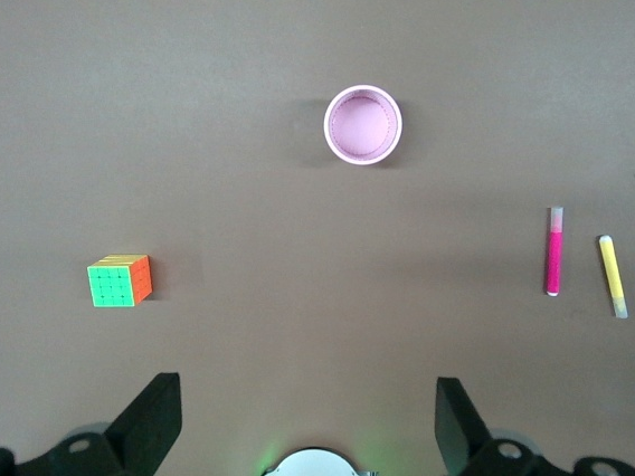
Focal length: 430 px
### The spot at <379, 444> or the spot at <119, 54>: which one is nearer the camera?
The spot at <119, 54>

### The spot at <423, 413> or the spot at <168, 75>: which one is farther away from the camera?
The spot at <423, 413>

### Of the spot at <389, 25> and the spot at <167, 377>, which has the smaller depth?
The spot at <167, 377>

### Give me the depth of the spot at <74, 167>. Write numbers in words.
Six hundred thirty-two millimetres

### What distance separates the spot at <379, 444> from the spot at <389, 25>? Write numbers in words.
Six hundred thirty-nine millimetres

